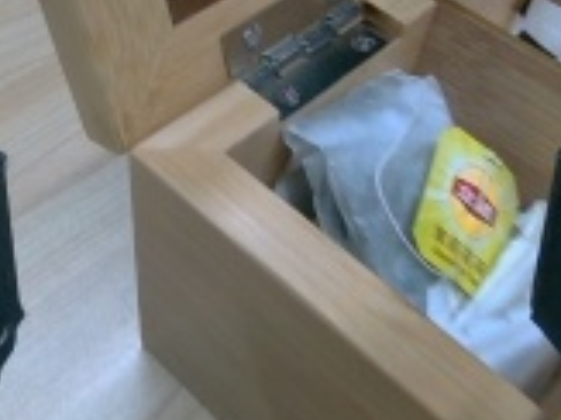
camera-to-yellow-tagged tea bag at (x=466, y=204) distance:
159 mm
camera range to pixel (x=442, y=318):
152 mm
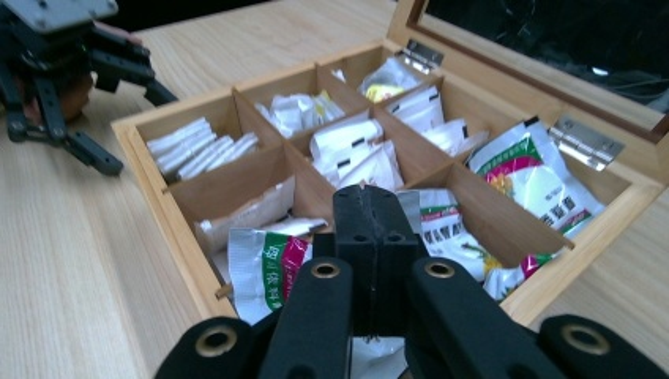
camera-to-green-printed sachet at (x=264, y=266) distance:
124 mm
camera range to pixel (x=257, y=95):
251 mm
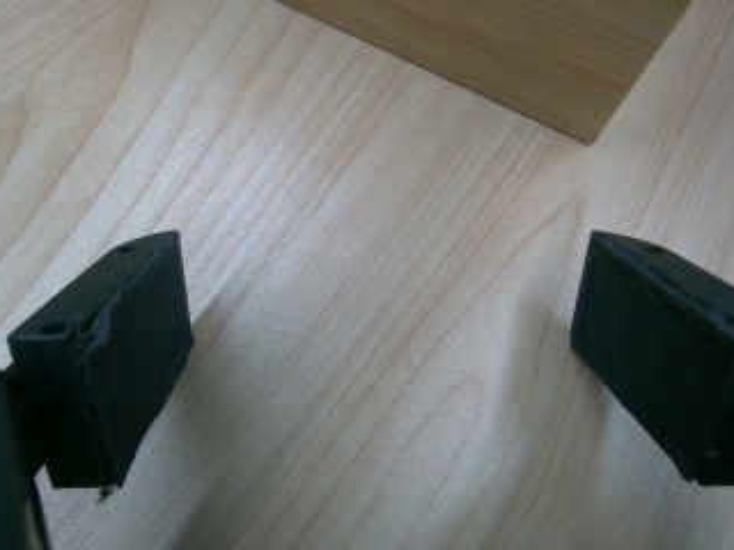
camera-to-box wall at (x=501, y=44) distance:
114 mm
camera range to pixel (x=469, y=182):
117 mm
